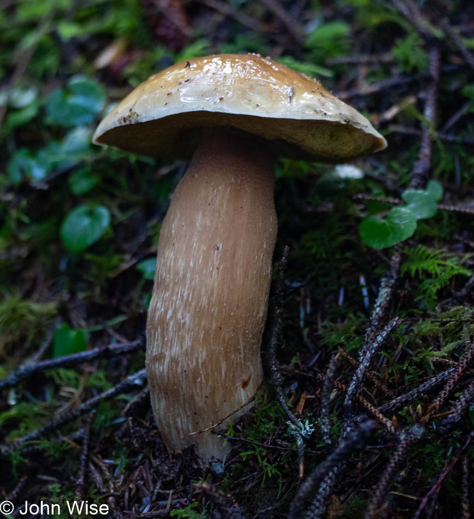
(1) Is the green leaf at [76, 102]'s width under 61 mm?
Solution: Yes
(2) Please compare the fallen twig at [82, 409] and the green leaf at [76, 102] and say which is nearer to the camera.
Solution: The fallen twig
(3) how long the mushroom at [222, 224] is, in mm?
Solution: 158 mm
